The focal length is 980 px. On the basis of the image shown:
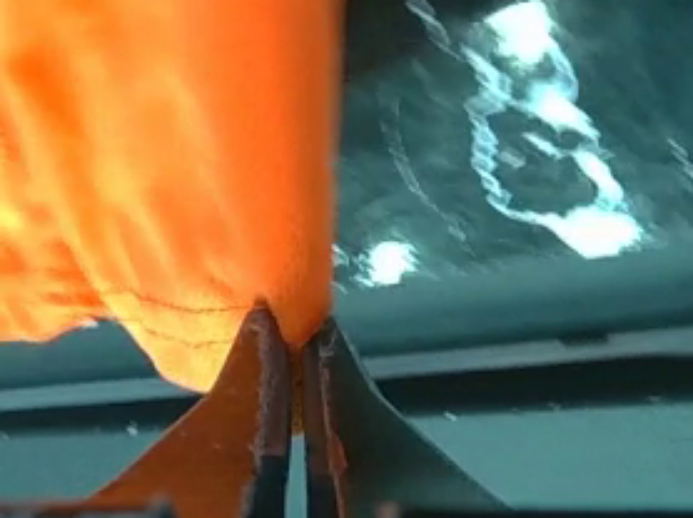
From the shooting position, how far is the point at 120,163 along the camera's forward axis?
0.623 ft

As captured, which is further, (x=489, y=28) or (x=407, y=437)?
(x=489, y=28)

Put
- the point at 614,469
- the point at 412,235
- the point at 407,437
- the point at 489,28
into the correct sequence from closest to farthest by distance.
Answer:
the point at 407,437, the point at 489,28, the point at 412,235, the point at 614,469

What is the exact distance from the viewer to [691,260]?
0.19 meters

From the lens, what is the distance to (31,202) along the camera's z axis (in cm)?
20.6

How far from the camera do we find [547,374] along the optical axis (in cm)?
23.1

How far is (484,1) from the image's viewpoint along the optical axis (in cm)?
15.9

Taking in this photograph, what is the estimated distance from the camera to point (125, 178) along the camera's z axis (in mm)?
190

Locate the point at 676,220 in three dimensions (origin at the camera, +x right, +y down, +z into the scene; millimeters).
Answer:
(60, -7, 179)

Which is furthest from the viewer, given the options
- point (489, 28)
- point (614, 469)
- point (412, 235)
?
point (614, 469)

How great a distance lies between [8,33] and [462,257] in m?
0.10

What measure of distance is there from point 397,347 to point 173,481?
6.57 inches

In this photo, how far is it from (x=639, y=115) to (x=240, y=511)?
0.376 feet

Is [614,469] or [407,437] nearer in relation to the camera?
[407,437]

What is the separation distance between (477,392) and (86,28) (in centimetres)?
12.5

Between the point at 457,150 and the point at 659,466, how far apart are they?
95 mm

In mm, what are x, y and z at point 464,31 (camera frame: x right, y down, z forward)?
(20, -39, 165)

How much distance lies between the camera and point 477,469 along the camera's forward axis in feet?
0.82

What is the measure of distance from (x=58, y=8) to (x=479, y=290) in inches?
4.29

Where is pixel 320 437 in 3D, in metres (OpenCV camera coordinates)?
(-0.003, 0.017, 0.097)

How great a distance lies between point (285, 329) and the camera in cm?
13.6

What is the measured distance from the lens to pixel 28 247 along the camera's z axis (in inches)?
8.33
